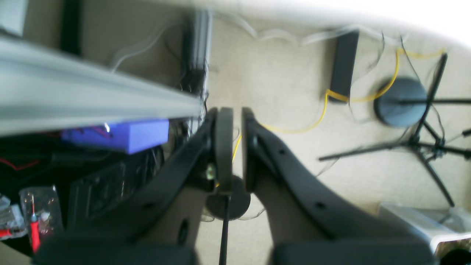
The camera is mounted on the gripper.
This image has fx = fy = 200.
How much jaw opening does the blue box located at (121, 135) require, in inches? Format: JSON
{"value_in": 1.4}

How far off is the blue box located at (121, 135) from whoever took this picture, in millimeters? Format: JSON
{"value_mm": 256}

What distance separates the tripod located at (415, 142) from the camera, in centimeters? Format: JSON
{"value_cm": 92.9}

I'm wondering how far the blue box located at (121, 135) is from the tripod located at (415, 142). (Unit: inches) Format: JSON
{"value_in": 46.8}

